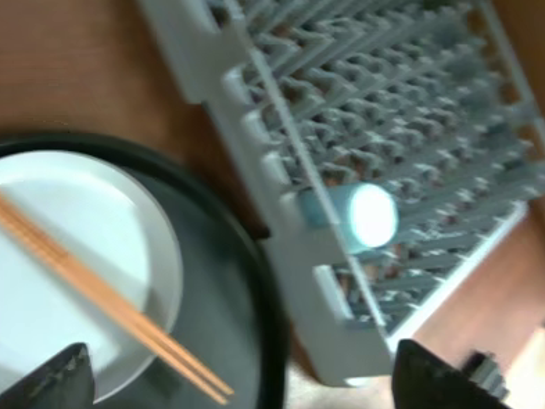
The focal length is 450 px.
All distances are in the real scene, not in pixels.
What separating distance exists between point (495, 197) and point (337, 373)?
1.279 ft

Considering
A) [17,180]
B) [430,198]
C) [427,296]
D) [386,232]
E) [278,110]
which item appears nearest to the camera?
[17,180]

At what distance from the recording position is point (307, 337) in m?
0.451

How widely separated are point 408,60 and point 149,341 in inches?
20.94

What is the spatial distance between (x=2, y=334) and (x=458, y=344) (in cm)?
54.3

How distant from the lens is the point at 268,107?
0.396 metres

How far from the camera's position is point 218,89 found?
414 mm

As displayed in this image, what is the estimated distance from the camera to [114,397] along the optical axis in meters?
0.338

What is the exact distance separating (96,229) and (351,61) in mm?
406

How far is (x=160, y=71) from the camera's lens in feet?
1.434

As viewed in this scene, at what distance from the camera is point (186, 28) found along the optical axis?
0.413 metres

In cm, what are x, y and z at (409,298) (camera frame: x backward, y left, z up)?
(-53.2, -15.9, -11.0)

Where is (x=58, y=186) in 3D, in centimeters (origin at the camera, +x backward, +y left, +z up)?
(-34.5, 16.8, 1.4)

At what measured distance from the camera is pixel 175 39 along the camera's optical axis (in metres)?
0.428

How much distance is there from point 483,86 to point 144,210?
22.04 inches

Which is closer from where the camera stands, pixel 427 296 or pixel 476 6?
pixel 427 296

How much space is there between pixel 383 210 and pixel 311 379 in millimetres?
187

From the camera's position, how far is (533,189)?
684 mm

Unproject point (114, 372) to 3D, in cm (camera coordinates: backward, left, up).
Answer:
(-33.5, 12.1, -12.8)

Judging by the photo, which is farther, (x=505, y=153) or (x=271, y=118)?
(x=505, y=153)

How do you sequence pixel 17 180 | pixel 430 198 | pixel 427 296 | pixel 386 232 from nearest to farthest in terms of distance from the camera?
pixel 17 180 < pixel 386 232 < pixel 427 296 < pixel 430 198

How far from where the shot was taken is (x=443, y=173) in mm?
653

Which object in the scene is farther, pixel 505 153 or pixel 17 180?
pixel 505 153
